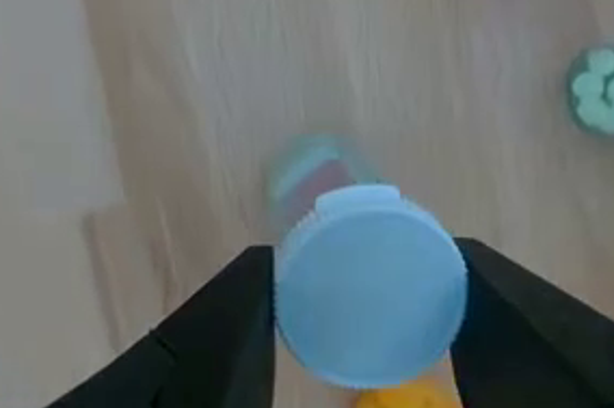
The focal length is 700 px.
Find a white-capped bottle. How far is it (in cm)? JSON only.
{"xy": [368, 288], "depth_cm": 8.9}
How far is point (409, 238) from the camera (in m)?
0.088
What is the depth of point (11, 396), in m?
0.285
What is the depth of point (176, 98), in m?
0.150
